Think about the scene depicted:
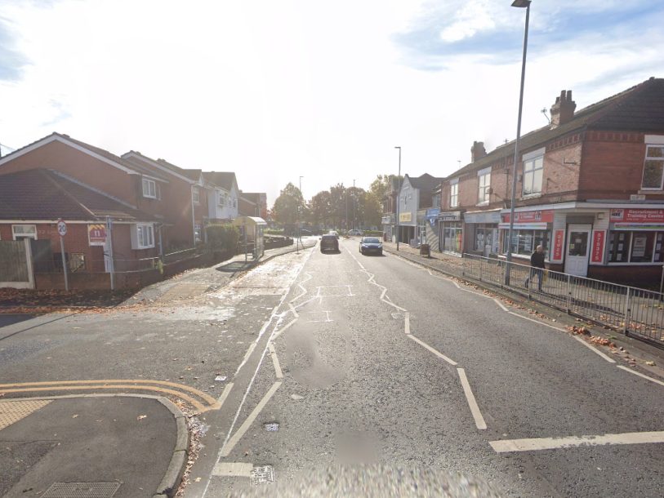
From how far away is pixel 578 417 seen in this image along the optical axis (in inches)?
173

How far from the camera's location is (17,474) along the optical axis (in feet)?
13.1

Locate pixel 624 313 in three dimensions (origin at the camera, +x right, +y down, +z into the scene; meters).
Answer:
(7.87, 1.72, 8.15)

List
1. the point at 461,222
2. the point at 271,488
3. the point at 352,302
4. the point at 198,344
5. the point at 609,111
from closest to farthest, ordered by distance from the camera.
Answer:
the point at 271,488
the point at 198,344
the point at 352,302
the point at 609,111
the point at 461,222

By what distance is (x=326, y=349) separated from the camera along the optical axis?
744 cm

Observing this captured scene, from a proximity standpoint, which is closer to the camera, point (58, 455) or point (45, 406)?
point (58, 455)

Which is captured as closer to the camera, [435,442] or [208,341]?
[435,442]

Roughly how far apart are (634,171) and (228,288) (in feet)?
63.0

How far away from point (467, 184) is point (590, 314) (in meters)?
19.3

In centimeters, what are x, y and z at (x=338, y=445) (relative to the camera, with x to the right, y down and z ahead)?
(11, 246, 416)

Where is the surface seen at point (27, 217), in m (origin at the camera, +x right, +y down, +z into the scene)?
(-13.19, -1.38, 16.04)

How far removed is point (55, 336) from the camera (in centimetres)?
906

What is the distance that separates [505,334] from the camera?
26.3 feet

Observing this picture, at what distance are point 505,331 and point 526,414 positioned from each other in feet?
13.4

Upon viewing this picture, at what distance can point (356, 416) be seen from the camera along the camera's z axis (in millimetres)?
4759

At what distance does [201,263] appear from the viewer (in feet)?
73.8

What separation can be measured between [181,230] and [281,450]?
93.8ft

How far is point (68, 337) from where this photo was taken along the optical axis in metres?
8.96

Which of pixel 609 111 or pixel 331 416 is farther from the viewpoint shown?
pixel 609 111

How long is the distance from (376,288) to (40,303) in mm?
12329

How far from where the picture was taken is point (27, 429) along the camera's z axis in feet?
16.0

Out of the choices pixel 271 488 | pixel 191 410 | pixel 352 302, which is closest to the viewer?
pixel 271 488

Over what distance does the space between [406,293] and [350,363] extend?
23.0 ft
